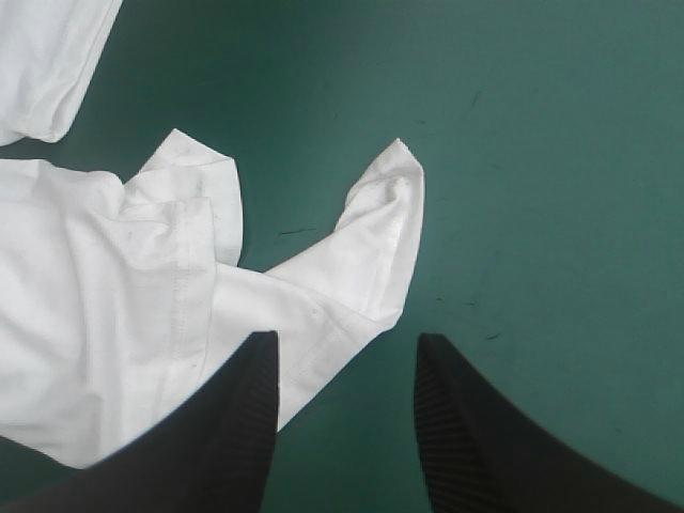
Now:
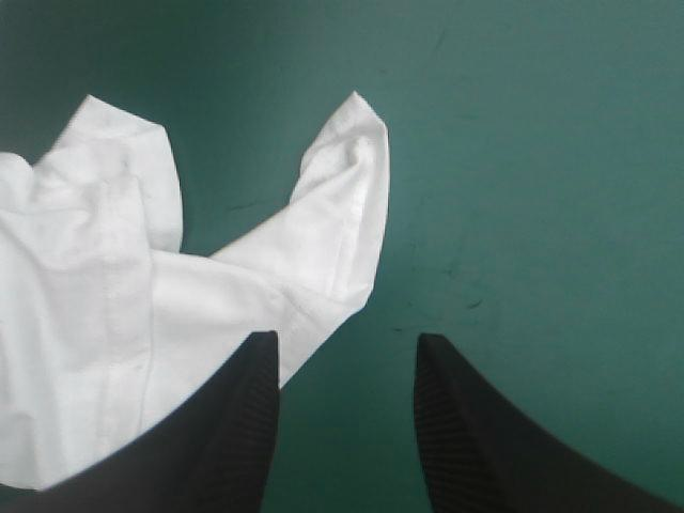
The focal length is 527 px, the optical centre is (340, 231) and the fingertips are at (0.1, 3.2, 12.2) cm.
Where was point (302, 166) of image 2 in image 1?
[347, 200]
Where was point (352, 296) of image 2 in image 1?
[383, 317]
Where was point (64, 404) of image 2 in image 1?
[128, 393]
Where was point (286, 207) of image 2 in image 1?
[331, 235]
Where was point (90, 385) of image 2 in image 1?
[151, 377]
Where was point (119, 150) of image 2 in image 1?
[195, 176]
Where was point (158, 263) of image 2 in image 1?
[221, 274]
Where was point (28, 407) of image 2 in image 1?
[98, 391]
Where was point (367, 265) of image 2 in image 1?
[398, 291]
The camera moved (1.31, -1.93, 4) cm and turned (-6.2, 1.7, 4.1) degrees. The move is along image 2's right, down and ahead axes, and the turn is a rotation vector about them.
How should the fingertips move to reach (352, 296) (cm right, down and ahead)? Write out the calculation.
Same point in image 1: (383, 317)
Lens distortion: small
Corrected for the turn = (383, 317) rotated by (6.2, -1.7, -4.1) degrees = (371, 256)
Disparity in y = 256 - 296 = -40 px
Pixels from centre = 256 - 231 = 25 px
Depth = (focal length * move down - pixels from centre * move ahead) / disparity = (527 * (-1.93) - 25 * 4) / (-40) = (-1017.11 - 100) / (-40) = -1117.11 / (-40) = 27.9 cm
Right of the camera = (x - centre x) * depth / focal length = (352 - 340) * 27.9 / 527 = 0.6 cm
Down from the camera = (y - centre y) * depth / focal length = (296 - 231) * 27.9 / 527 = 3.4 cm
Offset = (right, down, depth) - fingertips = (0.6, 3.4, 27.9) - (0.1, 3.2, 12.2) = (0.5, 0.2, 15.7) cm
Would the fingertips close on that exact spot? no
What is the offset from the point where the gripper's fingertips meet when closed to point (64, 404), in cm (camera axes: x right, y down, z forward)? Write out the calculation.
Same point in image 1: (128, 393)
Lens distortion: small
Corrected for the turn = (128, 393) rotated by (6.2, -1.7, -4.1) degrees = (126, 349)
Disparity in x = 126 - 64 = 62 px
Pixels from centre = 126 - 340 = -214 px
Depth = (focal length * move right - pixels from centre * move ahead) / disparity = (527 * 1.31 - (-214) * 4) / 62 = (690.37 - (-856)) / 62 = 1546.37 / 62 = 24.9 cm
Right of the camera ~ -12.8 cm
Down from the camera ~ 8.1 cm
Offset = (right, down, depth) - fingertips = (-12.8, 8.1, 24.9) - (0.1, 3.2, 12.2) = (-12.9, 4.9, 12.7) cm
Would the fingertips close on that exact spot? no
